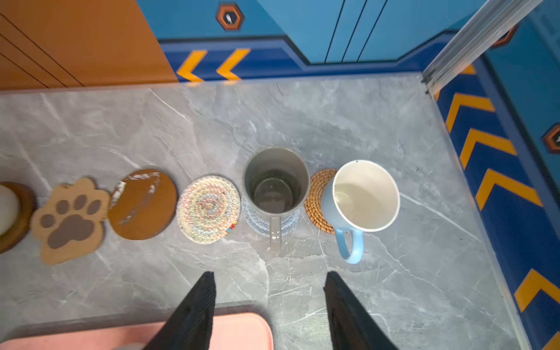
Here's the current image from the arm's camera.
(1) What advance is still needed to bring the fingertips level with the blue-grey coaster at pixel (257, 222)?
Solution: 19.1cm
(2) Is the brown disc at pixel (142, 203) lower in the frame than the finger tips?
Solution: No
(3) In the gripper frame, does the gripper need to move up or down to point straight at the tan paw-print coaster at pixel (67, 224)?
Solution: Down
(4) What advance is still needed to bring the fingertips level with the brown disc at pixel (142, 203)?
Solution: 20.6cm
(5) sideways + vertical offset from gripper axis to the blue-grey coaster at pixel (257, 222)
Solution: Left by 2.3cm, down by 13.3cm
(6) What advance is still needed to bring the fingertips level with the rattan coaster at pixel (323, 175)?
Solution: 25.0cm
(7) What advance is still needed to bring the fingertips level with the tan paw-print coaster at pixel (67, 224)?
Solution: 18.5cm
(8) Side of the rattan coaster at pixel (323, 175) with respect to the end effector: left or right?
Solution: Right
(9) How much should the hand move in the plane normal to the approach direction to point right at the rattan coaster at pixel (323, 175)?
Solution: Right by 9.5cm, down by 8.2cm
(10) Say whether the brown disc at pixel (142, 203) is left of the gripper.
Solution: Yes
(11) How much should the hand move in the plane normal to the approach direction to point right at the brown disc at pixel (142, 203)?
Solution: Left by 21.1cm, down by 10.5cm
